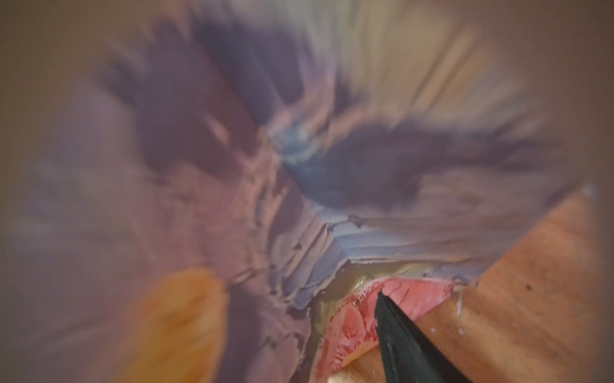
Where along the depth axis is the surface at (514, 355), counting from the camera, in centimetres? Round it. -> about 12 cm
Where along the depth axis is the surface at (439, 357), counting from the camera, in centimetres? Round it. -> about 6 cm
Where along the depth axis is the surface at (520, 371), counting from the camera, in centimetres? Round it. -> about 11 cm
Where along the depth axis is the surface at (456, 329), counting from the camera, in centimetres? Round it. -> about 13 cm
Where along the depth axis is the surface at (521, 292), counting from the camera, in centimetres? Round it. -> about 13 cm
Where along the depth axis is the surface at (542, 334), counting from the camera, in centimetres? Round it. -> about 12 cm
